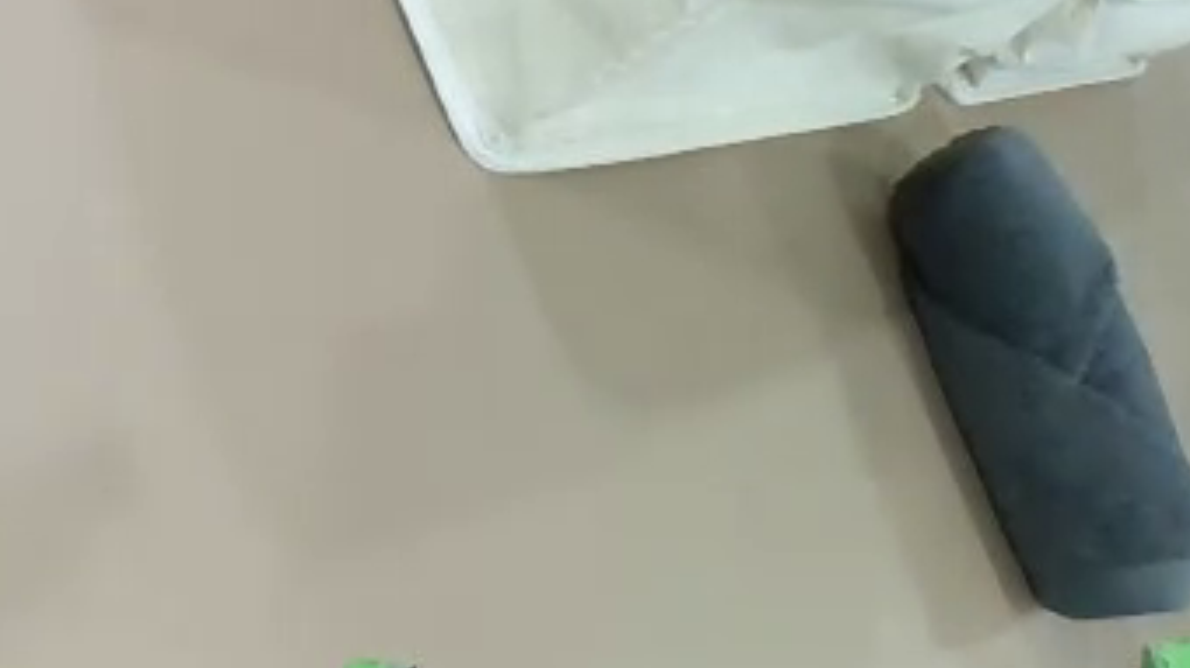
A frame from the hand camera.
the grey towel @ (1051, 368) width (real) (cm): 9
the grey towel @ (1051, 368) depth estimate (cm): 51
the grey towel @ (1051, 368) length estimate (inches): 8
